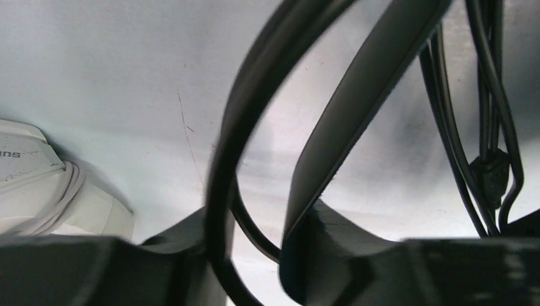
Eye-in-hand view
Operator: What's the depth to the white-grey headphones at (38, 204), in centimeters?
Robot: 18.8cm.
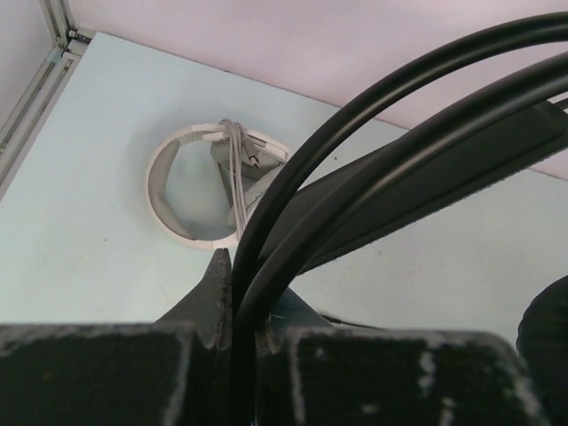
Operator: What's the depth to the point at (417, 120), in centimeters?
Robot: 68.3cm.
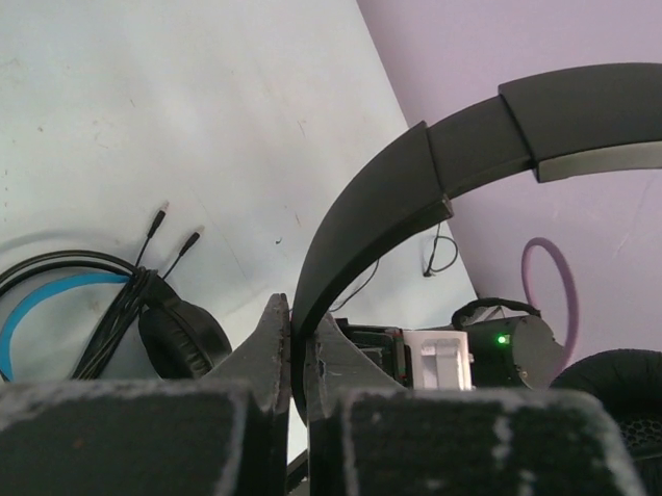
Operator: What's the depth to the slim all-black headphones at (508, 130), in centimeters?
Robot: 7.4cm.
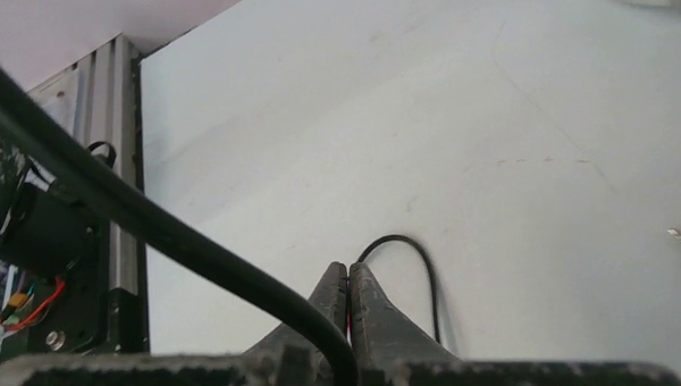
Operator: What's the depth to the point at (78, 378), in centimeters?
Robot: 3.4cm.
